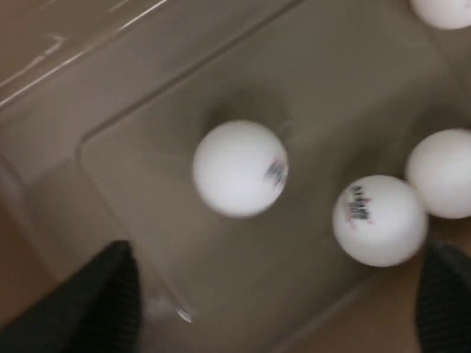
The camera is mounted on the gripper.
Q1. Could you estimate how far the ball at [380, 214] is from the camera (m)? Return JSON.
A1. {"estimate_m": 0.235}

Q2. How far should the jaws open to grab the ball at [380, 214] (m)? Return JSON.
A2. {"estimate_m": 0.041}

